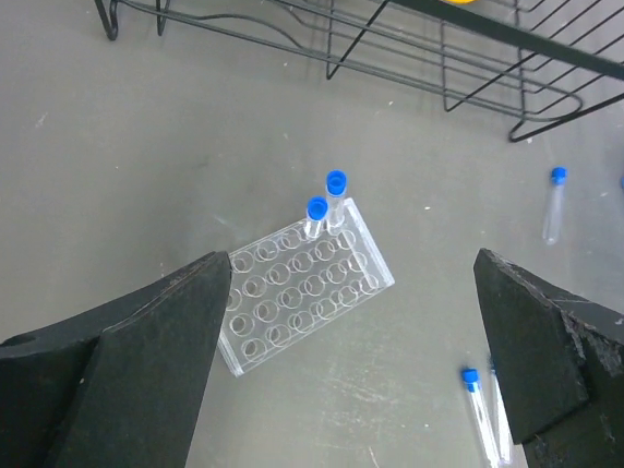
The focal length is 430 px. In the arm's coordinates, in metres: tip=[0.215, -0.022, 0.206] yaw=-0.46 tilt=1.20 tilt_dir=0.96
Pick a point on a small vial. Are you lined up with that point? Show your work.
Small vial: at (316, 208)
Going straight down, the gripper lands at: (257, 302)
Error right in the image ≈ 0.019 m
Error up in the image ≈ 0.052 m
Image right, in the arm's axes = (cos(yaw), sin(yaw)) = (cos(-0.46), sin(-0.46)) = (0.896, -0.444)
Image up, in the arm's axes = (-sin(yaw), cos(yaw)) = (0.444, 0.896)
Move = error right × image right + error up × image up = 0.019 × (0.896, -0.444) + 0.052 × (0.444, 0.896) = (0.040, 0.038) m
Target = tip + move = (0.215, -0.022) + (0.040, 0.038) = (0.255, 0.016) m
Distance to move = √(0.040² + 0.038²) = 0.055 m
Lined up (within 0.02 m)? 0.055 ≥ 0.02, so no
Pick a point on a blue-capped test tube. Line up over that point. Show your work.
Blue-capped test tube: at (471, 380)
Going straight down, the gripper lands at: (257, 302)
Error right in the image ≈ 0.182 m
Error up in the image ≈ -0.058 m
Image right, in the arm's axes = (cos(yaw), sin(yaw)) = (cos(-0.46), sin(-0.46)) = (0.896, -0.444)
Image up, in the arm's axes = (-sin(yaw), cos(yaw)) = (0.444, 0.896)
Move = error right × image right + error up × image up = 0.182 × (0.896, -0.444) + (-0.058) × (0.444, 0.896) = (0.137, -0.133) m
Target = tip + move = (0.215, -0.022) + (0.137, -0.133) = (0.352, -0.155) m
Distance to move = √(0.137² + (-0.133)²) = 0.191 m
Lined up before the move (within 0.02 m)? 0.191 ≥ 0.02, so no
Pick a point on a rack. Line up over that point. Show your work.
Rack: at (542, 50)
Going straight down, the gripper lands at: (257, 302)
Error right in the image ≈ 0.156 m
Error up in the image ≈ 0.162 m
Image right, in the arm's axes = (cos(yaw), sin(yaw)) = (cos(-0.46), sin(-0.46)) = (0.896, -0.444)
Image up, in the arm's axes = (-sin(yaw), cos(yaw)) = (0.444, 0.896)
Move = error right × image right + error up × image up = 0.156 × (0.896, -0.444) + 0.162 × (0.444, 0.896) = (0.212, 0.076) m
Target = tip + move = (0.215, -0.022) + (0.212, 0.076) = (0.427, 0.054) m
Distance to move = √(0.212² + 0.076²) = 0.225 m
Lined up before the move (within 0.02 m)? 0.225 ≥ 0.02, so no
